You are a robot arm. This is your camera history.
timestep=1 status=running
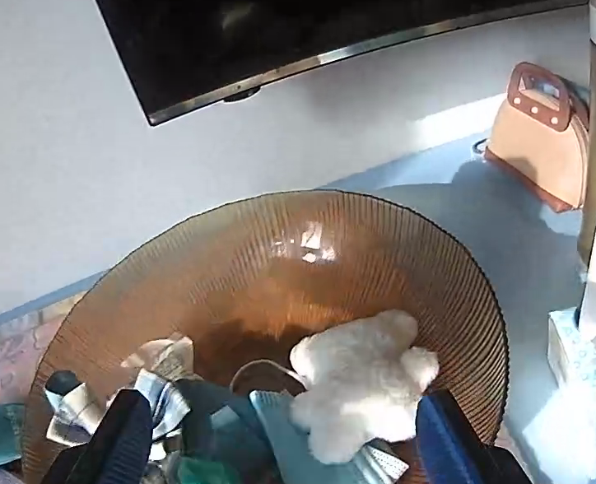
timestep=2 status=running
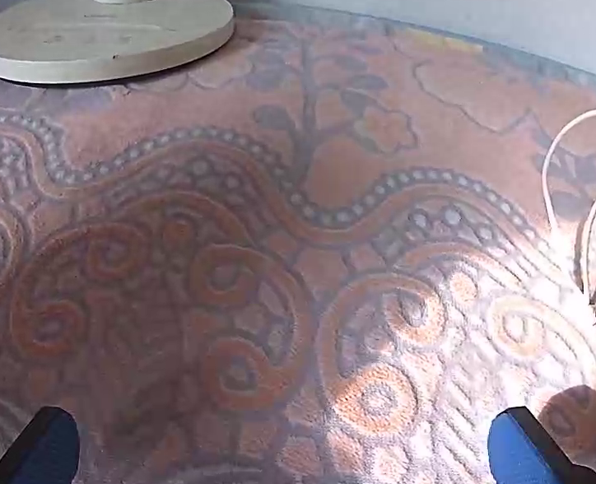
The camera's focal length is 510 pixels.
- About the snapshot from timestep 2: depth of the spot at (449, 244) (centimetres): 18
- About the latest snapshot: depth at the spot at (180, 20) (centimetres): 26
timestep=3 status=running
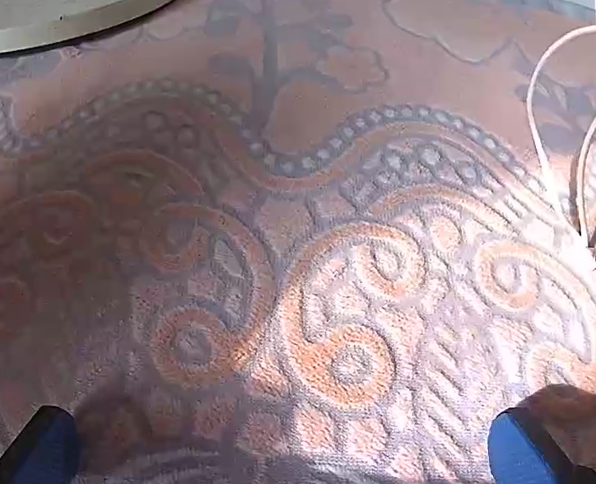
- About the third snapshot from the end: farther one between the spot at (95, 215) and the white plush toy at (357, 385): spot at (95, 215)
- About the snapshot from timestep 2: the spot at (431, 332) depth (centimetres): 15
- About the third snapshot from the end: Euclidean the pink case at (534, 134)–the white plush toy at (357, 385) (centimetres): 27
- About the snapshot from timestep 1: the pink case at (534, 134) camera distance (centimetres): 39
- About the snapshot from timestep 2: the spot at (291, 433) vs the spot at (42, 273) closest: spot at (291, 433)
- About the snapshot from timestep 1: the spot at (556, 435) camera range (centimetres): 25
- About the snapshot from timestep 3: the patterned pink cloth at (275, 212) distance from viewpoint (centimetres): 15
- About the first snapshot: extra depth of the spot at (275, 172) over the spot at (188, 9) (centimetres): 20
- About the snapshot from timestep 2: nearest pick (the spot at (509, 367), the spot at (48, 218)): spot at (509, 367)
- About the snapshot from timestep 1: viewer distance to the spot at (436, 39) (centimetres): 44
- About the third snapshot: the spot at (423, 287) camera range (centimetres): 14
